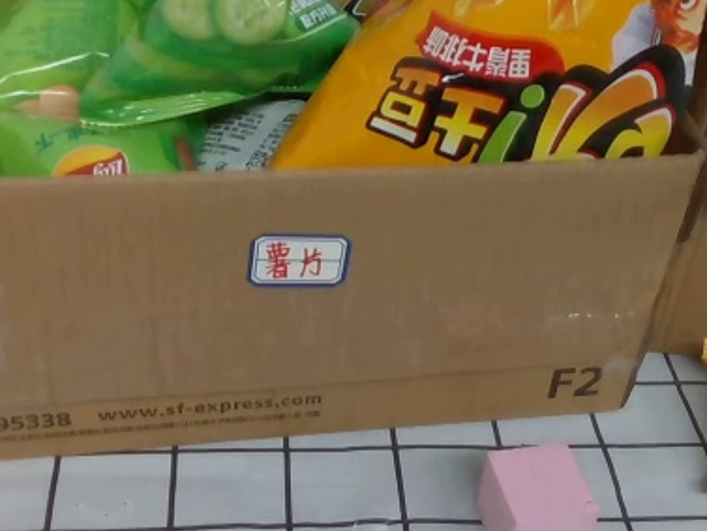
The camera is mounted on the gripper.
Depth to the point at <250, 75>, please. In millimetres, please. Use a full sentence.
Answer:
From the lens, the point at <250, 75> is about 465 mm away.
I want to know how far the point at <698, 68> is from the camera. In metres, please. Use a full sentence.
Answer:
The estimated depth of the point at <698, 68> from the camera is 0.507 m.
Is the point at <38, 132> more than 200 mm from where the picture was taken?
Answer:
Yes.
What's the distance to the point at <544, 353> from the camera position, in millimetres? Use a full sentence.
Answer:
The point at <544, 353> sits 547 mm from the camera.
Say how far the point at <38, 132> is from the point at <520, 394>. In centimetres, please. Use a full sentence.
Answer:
The 3D distance between the point at <38, 132> and the point at <520, 394> comes to 26.4 cm.
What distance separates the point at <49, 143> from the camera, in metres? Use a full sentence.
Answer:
The distance between the lens and the point at <49, 143> is 0.453 m.
